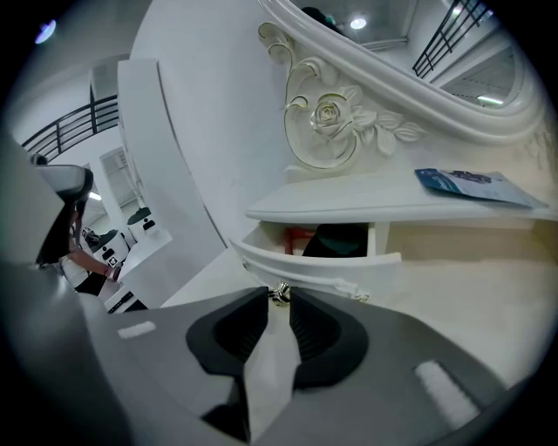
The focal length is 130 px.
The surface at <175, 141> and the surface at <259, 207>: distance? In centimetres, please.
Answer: It's about 73.5 centimetres.
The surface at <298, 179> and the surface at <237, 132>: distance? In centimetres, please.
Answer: It's about 24.6 centimetres.
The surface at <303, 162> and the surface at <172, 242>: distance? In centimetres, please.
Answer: It's about 71.6 centimetres.
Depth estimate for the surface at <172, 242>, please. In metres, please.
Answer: It's 0.562 metres away.
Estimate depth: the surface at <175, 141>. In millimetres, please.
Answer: That's 514 millimetres.
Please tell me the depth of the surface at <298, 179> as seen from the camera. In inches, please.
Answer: Roughly 9.8 inches from the viewpoint.
